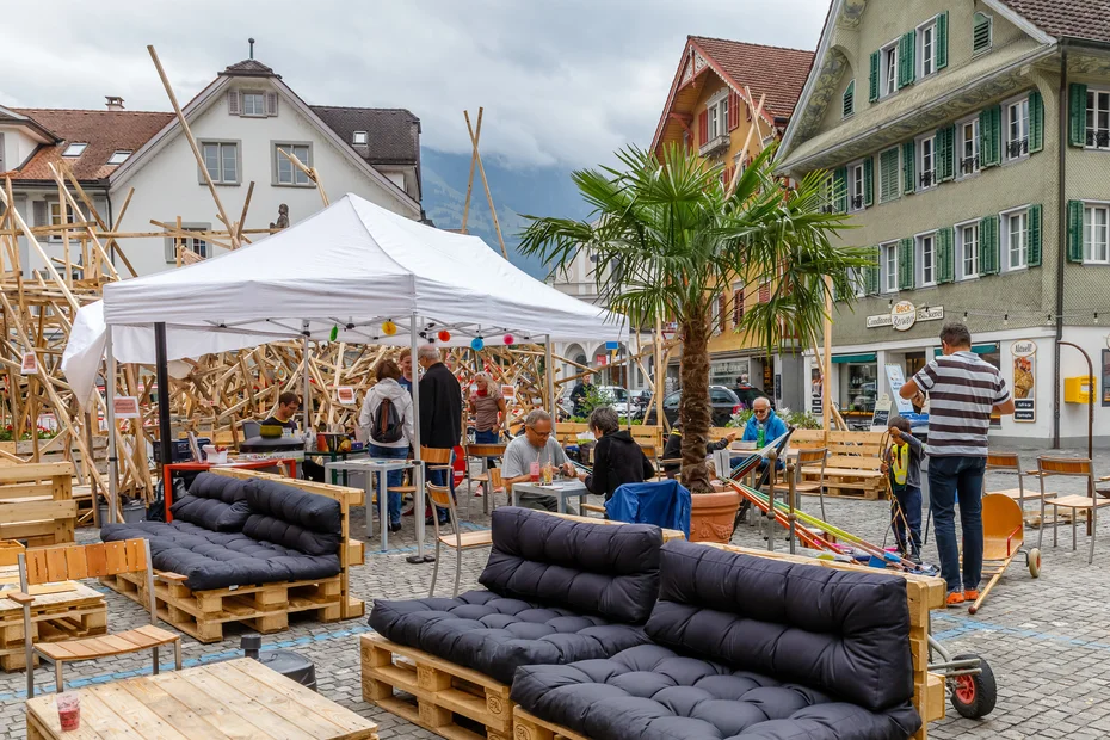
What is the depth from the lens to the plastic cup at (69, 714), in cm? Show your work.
Edges: (66, 692), (72, 731)
Actual span across the view ≈ 15.2 cm
Span in the image = √((72 - 66)² + (731 - 692)²) = 39 px
Focal length ≈ 960 px
Distance = focal length · actual span / span in the image = 960 · 15.2 / 39 = 374.2 cm
